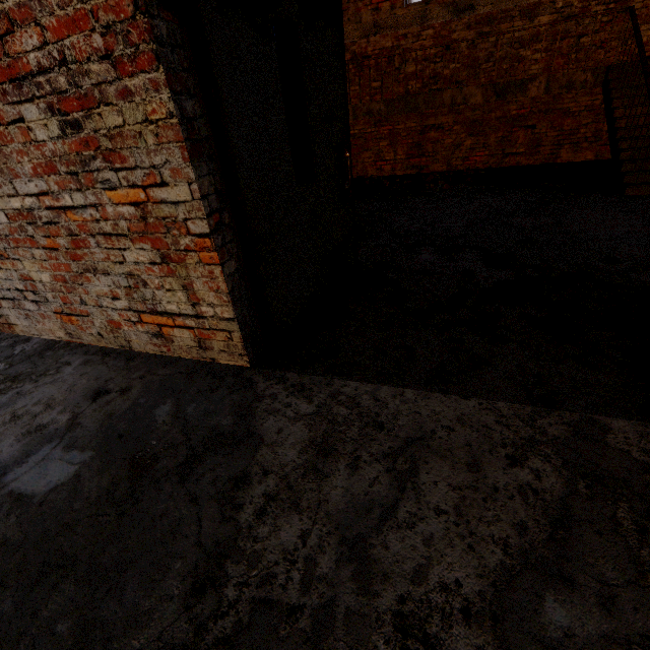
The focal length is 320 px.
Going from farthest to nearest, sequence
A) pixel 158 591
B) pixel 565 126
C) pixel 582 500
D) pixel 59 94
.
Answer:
1. pixel 565 126
2. pixel 59 94
3. pixel 582 500
4. pixel 158 591

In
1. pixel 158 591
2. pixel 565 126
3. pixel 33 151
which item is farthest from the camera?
pixel 565 126

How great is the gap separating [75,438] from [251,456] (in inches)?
45.0

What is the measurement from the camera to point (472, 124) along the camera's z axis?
8375mm

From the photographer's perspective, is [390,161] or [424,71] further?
[390,161]

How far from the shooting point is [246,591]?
1.20 m

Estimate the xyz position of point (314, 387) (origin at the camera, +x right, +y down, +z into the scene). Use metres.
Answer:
(-0.07, 0.40, 2.10)

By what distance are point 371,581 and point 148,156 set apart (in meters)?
2.21

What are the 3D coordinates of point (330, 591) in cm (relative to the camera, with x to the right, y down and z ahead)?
(2, 96, 117)

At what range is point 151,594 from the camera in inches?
48.2

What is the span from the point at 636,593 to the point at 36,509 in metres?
2.49

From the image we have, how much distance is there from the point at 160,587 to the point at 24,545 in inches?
28.6

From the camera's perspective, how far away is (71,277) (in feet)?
8.19

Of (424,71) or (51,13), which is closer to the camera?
(51,13)

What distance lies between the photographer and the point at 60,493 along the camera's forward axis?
64.7 inches

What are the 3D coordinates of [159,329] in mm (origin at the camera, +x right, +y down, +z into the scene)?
(-1259, 35, 2479)

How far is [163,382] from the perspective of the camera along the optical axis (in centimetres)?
233

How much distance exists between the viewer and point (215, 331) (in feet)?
7.50

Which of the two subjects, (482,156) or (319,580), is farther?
(482,156)

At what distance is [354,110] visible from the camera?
7.68m

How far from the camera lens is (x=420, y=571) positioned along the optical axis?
119 centimetres

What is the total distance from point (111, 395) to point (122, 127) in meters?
1.68

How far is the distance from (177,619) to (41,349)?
283 centimetres
